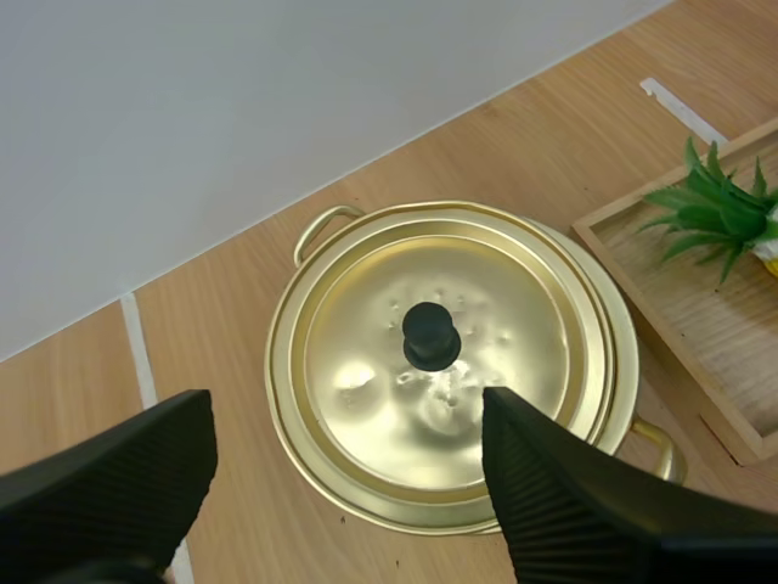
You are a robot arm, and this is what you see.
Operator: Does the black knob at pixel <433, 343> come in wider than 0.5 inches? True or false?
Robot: True.
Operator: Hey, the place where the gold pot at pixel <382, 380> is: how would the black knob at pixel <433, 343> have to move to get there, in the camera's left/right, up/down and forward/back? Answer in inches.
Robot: left 0.9; down 0.8; forward 1.0
